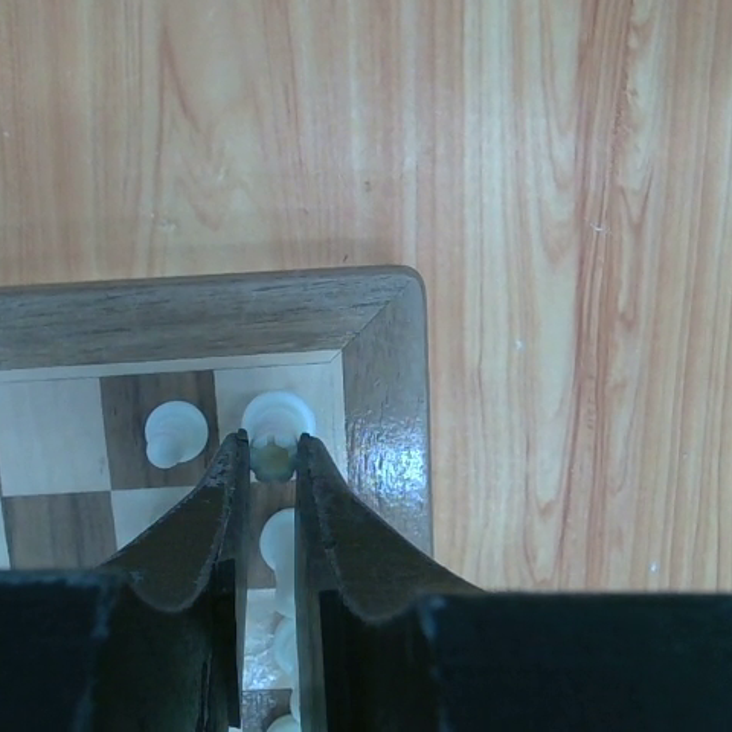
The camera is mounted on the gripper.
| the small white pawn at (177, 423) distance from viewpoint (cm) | 16.9 |
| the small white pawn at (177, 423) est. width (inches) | 0.6 |
